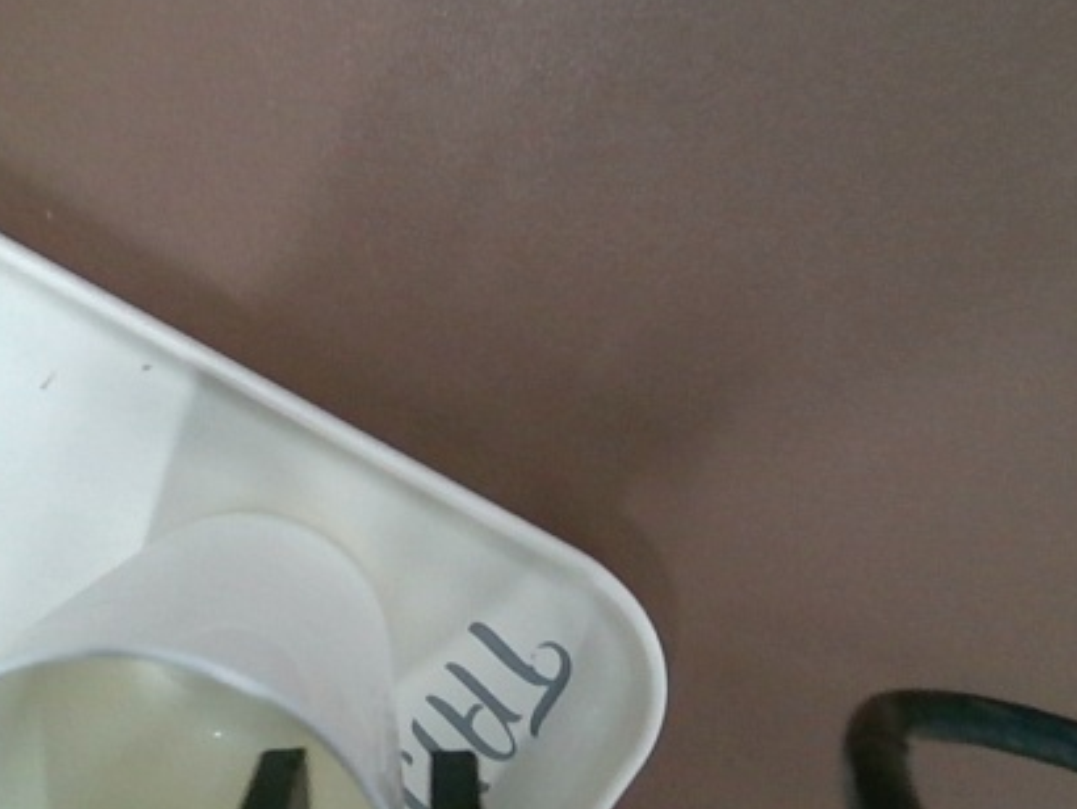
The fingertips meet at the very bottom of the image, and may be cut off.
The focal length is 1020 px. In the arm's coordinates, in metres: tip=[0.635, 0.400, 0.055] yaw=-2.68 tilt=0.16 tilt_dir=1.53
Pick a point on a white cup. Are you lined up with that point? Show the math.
White cup: at (90, 757)
Where the gripper would land: (381, 726)
Error right in the image ≈ -0.055 m
Error up in the image ≈ -0.007 m
Image right, in the arm's axes = (cos(yaw), sin(yaw)) = (cos(-2.68), sin(-2.68)) = (-0.895, -0.445)
Image up, in the arm's axes = (-sin(yaw), cos(yaw)) = (0.445, -0.895)
Move = error right × image right + error up × image up = -0.055 × (-0.895, -0.445) + (-0.007) × (0.445, -0.895) = (0.046, 0.031) m
New position = tip + move = (0.635, 0.400) + (0.046, 0.031) = (0.681, 0.431) m
Length of the move = √(0.046² + 0.031²) = 0.055 m
Lined up (within 0.02 m)? 0.055 ≥ 0.02, so no
